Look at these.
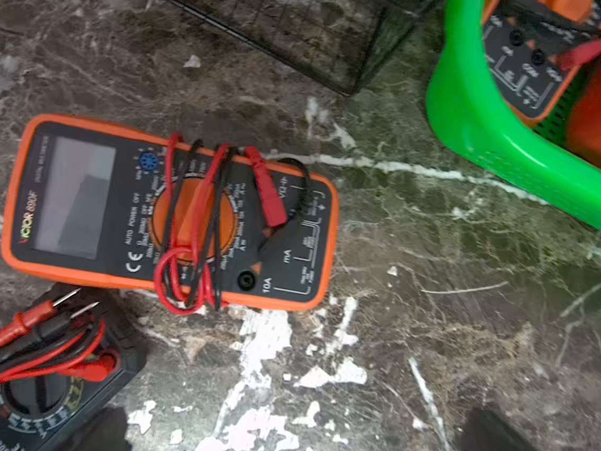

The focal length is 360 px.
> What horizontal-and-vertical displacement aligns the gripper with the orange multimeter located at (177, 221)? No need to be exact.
left by 6 centimeters; up by 1 centimeter
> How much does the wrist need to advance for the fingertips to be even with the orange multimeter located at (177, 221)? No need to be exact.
around 10 centimeters
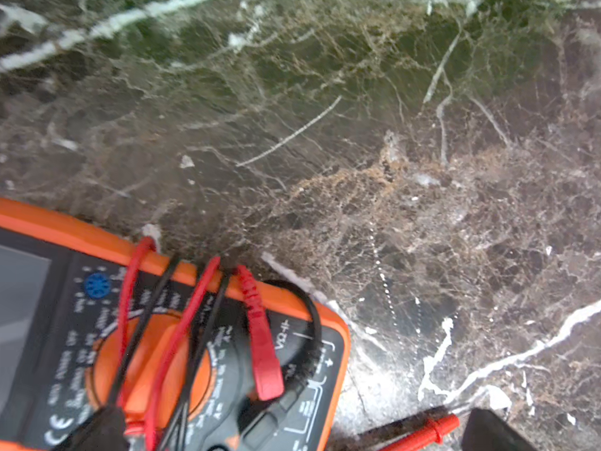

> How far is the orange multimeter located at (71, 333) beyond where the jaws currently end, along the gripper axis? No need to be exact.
around 4 centimeters
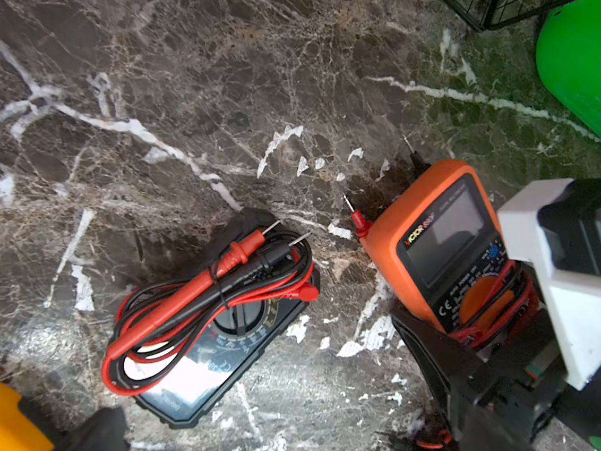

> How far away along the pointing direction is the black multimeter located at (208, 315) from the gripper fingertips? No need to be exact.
around 8 centimeters
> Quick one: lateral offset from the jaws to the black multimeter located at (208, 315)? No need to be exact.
left by 4 centimeters
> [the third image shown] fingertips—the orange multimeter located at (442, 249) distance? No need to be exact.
around 16 centimeters
